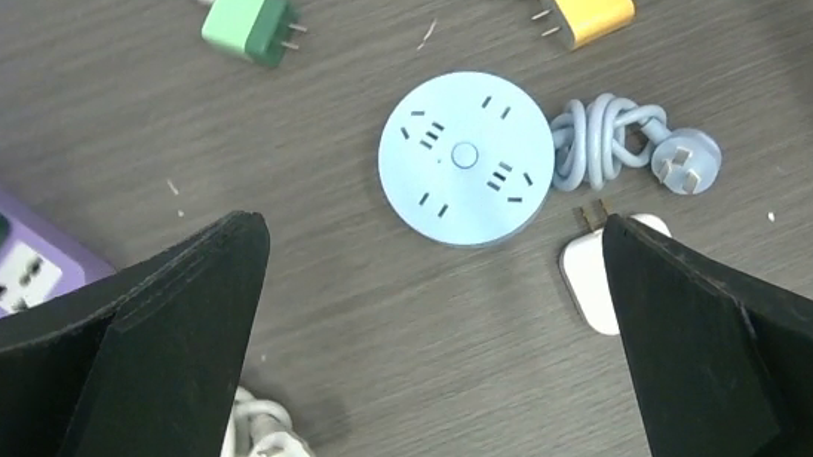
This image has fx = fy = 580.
### Would a rightward swipe starting at the purple power strip, as seen by the camera, head toward the yellow plug?
yes

### If you cut the picture in two and binned the half with the yellow plug, which half, left or right, did you bin?
right

### Turning the image 90 degrees clockwise, in which half would the purple power strip land, top or bottom?
top

